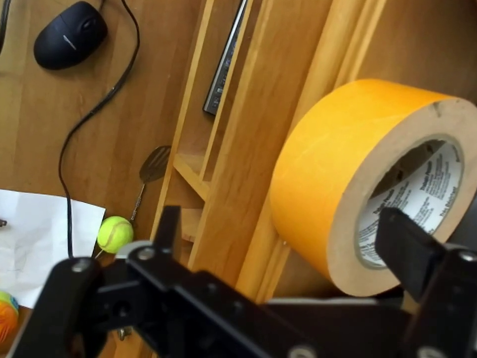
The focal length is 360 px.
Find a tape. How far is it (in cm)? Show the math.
Pixel: (386, 145)
Opposite edges: (306, 258), (446, 95)
Size in the image = √((446 - 306)² + (258 - 95)²) = 215 px
Actual size ≈ 10.2 cm
Distance from the camera = focal length · actual size / size in the image = 360 · 10.2 / 215 = 17.1 cm
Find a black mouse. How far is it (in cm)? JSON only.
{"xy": [70, 39], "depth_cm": 48.1}
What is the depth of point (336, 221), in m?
0.169
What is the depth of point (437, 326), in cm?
7.7
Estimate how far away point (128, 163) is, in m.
0.627
